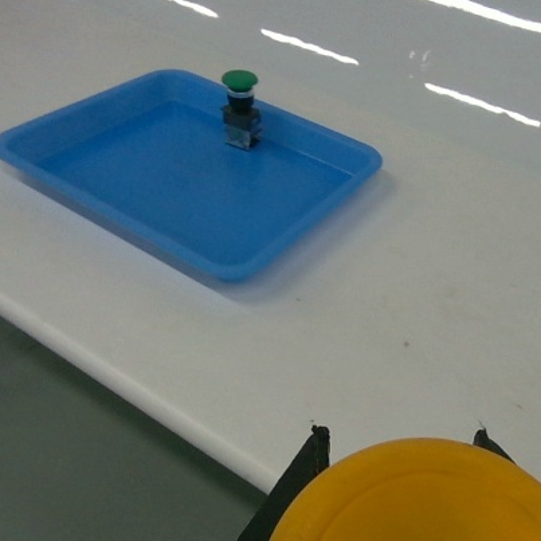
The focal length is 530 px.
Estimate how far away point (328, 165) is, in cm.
60.5
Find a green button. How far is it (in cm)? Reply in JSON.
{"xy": [239, 81], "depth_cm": 56.1}
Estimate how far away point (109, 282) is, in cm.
45.4
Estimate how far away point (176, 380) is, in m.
0.397
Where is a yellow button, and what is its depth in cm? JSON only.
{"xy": [422, 540], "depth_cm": 6.6}
